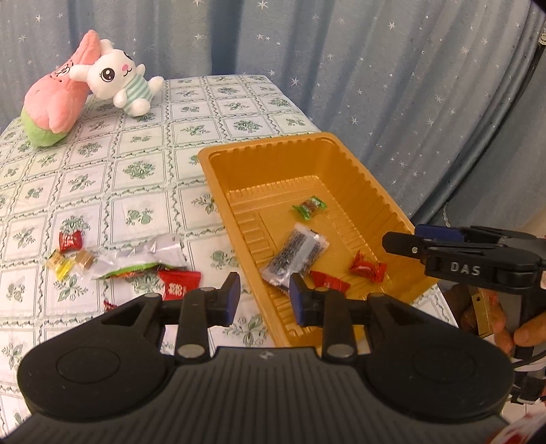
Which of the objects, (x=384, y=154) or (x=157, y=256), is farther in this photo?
(x=384, y=154)

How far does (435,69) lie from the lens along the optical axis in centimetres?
70.1

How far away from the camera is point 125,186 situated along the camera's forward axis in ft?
1.09

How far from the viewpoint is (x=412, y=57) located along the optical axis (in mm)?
647

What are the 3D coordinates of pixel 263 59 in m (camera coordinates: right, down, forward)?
(-0.007, -0.469, 0.663)

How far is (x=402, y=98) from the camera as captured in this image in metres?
0.83

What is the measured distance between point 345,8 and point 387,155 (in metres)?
0.72

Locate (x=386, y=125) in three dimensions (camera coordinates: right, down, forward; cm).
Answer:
(49.9, -37.7, 92.5)

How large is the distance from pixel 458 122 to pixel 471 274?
1.06 meters

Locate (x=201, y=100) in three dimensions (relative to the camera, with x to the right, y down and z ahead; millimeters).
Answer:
(-145, -261, 519)

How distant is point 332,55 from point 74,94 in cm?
71.0

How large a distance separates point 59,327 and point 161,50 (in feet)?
2.38

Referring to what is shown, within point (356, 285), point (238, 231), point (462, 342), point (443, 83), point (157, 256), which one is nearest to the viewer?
point (462, 342)

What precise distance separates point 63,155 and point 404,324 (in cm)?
53.1

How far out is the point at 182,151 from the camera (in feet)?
1.29

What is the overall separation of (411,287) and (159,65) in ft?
2.67

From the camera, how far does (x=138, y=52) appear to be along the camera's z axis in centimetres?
57.3

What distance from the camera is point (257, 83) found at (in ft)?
2.02

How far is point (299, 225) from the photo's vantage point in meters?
0.32

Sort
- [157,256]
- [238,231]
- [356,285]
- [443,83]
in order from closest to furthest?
1. [238,231]
2. [157,256]
3. [356,285]
4. [443,83]

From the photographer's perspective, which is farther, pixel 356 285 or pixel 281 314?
pixel 356 285

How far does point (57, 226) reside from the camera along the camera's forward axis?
27.2 cm

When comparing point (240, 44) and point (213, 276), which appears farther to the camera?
point (240, 44)
